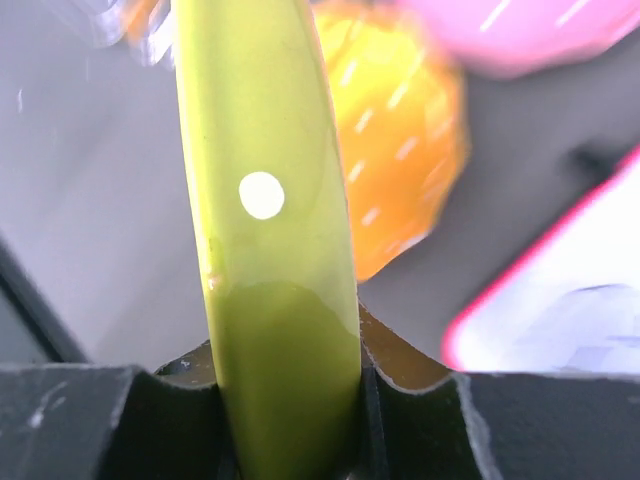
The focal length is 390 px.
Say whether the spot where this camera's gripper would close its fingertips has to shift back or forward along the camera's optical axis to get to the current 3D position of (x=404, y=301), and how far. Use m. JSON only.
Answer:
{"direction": "forward", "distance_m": 0.135}

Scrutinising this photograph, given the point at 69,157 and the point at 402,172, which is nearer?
the point at 402,172

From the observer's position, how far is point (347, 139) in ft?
0.941

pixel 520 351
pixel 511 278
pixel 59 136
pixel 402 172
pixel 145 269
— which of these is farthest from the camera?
pixel 59 136

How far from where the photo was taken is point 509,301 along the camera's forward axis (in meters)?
0.241

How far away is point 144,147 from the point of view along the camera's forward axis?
351mm

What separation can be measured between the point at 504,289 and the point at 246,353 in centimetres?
22.2

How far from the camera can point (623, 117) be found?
9.61 inches

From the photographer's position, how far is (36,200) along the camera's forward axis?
390 mm

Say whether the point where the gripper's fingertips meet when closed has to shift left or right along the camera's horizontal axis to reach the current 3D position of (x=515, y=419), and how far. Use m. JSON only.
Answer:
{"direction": "right", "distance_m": 0.020}

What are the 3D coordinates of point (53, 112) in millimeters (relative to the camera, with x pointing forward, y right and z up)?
(384, -264, 130)

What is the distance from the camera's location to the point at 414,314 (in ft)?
0.925

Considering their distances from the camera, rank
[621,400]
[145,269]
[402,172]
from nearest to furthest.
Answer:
[621,400] → [402,172] → [145,269]

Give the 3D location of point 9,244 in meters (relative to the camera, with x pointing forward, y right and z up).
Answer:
(0.401, -0.322, -0.001)

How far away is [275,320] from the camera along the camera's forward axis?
70 mm

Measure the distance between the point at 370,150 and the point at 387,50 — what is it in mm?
69

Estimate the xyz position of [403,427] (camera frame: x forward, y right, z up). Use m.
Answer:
(0.049, 0.010, -0.023)

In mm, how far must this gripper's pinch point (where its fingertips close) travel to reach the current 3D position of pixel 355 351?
72

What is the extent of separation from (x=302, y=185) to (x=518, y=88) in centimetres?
25.1

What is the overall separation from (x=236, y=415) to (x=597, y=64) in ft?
0.988

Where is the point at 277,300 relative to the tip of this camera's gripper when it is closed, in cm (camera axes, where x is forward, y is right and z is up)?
(-7.9, -0.4, 1.0)

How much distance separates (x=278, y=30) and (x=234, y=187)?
3.1 cm

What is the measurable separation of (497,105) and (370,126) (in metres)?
0.087

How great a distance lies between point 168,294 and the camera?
13.49 inches

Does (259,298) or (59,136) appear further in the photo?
(59,136)

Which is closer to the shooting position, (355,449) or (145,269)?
(355,449)

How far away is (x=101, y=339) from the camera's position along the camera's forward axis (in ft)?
1.196
